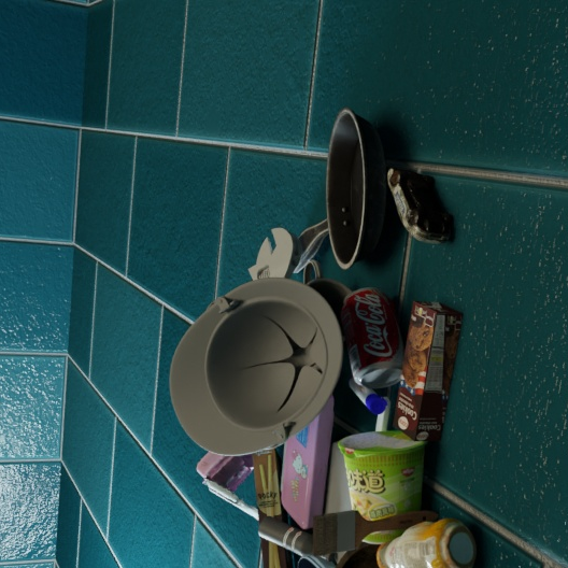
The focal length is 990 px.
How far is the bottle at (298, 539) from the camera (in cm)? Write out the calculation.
Edge pixels: (258, 525), (330, 555)
Actual size across the line of sight ≈ 10.1 cm
Size in pixels = √((330 - 258)² + (555 - 525)²) = 78 px
Distance = focal length × actual size / size in pixels = 990 × 10.1 / 78 = 128.2 cm
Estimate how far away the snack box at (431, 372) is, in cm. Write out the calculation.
Edge pixels: (437, 302), (413, 439)
Actual size across the line of sight ≈ 14.8 cm
Size in pixels = √((437 - 413)² + (439 - 302)²) = 139 px
Distance = focal length × actual size / size in pixels = 990 × 14.8 / 139 = 105.4 cm
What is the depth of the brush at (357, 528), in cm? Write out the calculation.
Edge pixels: (311, 539), (436, 512)
Actual size across the line of sight ≈ 13.3 cm
Size in pixels = √((436 - 311)² + (539 - 512)²) = 128 px
Distance = focal length × actual size / size in pixels = 990 × 13.3 / 128 = 102.9 cm
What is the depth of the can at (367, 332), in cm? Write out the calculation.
Edge pixels: (362, 288), (383, 389)
Actual size across the line of sight ≈ 11.8 cm
Size in pixels = √((383 - 362)² + (389 - 288)²) = 103 px
Distance = focal length × actual size / size in pixels = 990 × 11.8 / 103 = 113.4 cm
